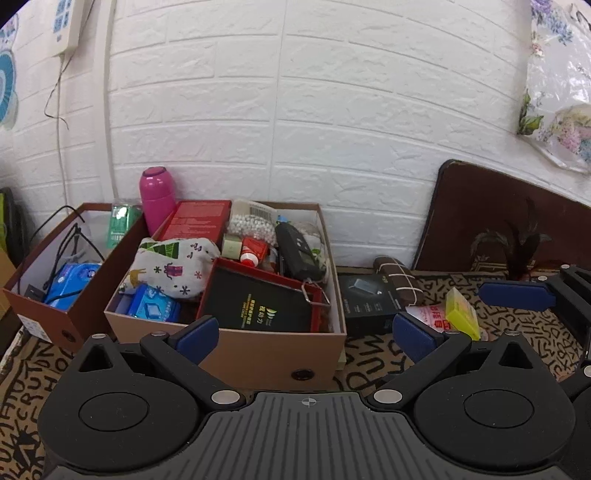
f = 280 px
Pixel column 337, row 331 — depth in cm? It's 27.6 cm away.
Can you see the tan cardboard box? Yes
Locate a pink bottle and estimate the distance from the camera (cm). column 157, row 198, 41.2 cm
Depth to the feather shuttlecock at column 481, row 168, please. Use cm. I don't see a feather shuttlecock.
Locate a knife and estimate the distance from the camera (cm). I can't find the knife in this picture.
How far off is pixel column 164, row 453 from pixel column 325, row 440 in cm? Close to 3.3 cm.
